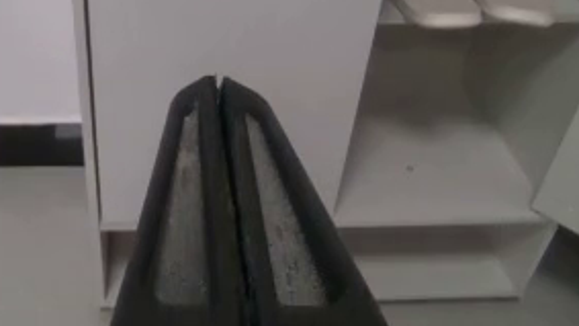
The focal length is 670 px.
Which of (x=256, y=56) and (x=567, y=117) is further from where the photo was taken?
(x=567, y=117)

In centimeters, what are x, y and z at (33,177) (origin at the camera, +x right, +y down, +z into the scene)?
(-34.4, 2.0, 86.8)

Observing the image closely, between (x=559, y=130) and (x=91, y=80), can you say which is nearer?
(x=91, y=80)

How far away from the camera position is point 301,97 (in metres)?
0.59

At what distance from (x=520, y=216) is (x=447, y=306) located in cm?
15.0

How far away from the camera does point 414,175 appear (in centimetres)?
78.2

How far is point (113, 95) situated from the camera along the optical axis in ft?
1.76

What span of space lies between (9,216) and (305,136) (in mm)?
427

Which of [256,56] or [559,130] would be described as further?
[559,130]

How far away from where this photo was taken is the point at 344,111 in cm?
61.0

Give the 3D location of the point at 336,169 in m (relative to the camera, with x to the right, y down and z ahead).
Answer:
(0.041, 0.005, 0.655)

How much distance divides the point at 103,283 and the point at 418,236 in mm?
393

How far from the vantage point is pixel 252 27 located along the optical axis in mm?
531

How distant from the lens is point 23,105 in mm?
835

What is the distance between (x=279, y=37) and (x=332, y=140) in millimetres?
127

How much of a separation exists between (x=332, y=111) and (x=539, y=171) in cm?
28.2

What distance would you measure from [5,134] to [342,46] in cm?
50.7

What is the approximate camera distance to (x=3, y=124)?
2.768ft

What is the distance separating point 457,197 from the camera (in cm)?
76.7

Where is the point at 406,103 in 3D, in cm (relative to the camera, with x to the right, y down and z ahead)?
(13.9, -7.5, 87.5)

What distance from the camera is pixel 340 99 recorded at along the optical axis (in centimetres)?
60.2
